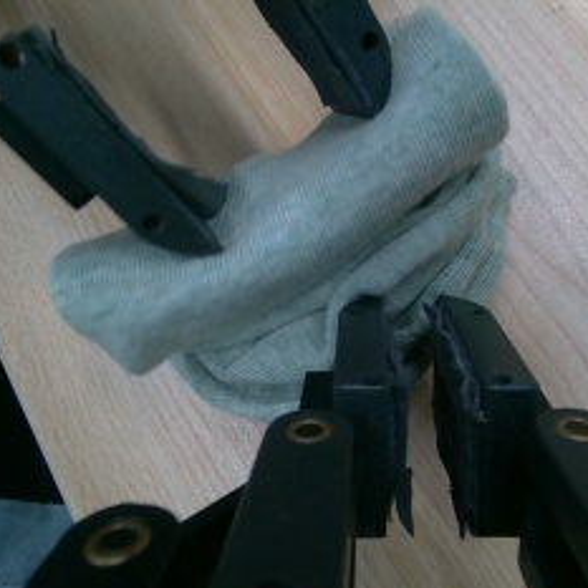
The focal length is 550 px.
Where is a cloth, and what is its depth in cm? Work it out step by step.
Position in the image: (364, 213)
Endpoints: (135, 370), (505, 117)
Size in pixels = √((505 - 135)² + (370 - 117)²) = 448 px
Actual size ≈ 7.4 cm
Depth = focal length · actual size / size in pixels = 550 · 7.4 / 448 = 9.1 cm
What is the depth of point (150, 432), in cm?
12.2
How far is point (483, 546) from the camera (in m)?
0.107
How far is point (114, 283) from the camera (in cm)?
8.7
